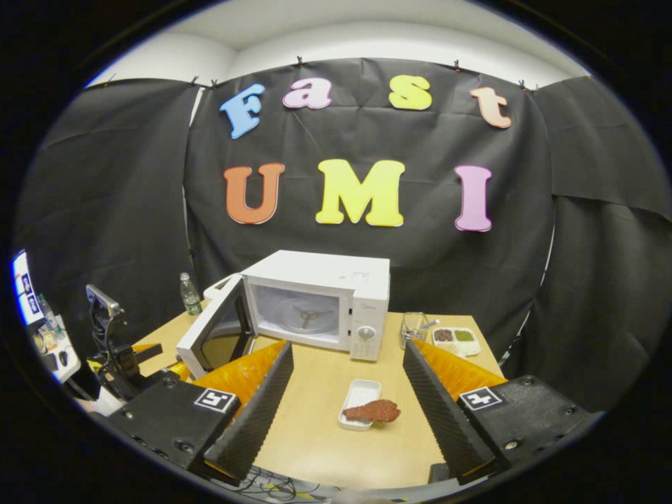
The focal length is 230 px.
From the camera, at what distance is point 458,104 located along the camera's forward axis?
0.666 meters

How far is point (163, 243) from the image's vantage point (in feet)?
2.853

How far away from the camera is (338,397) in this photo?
1.405 feet

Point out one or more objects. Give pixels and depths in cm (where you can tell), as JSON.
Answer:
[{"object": "spoon", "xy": [432, 323], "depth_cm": 55.4}, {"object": "door", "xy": [208, 339]}, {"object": "reddish-brown food", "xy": [379, 411], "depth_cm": 33.3}, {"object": "compartment tray", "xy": [457, 339], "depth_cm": 60.5}, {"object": "microwave", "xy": [338, 294], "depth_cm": 53.5}]

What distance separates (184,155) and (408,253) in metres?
1.269

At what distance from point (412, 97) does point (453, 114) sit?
19.5cm

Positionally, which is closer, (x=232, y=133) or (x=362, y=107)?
(x=362, y=107)

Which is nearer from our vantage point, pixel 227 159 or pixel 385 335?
pixel 385 335

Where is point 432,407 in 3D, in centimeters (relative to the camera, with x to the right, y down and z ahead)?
(4.6, 8.4, 7.4)

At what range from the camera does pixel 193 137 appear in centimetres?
89.8

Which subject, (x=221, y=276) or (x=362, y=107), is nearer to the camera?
(x=362, y=107)

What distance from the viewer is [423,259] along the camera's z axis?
2.882 feet

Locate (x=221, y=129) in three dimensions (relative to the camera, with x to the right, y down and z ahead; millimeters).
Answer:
(-598, -725, 887)

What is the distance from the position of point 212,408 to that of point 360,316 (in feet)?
1.575

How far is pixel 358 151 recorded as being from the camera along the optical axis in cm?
85.1

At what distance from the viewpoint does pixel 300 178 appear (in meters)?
0.917

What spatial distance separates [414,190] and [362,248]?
1.153 ft

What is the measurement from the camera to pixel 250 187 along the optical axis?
0.957 m
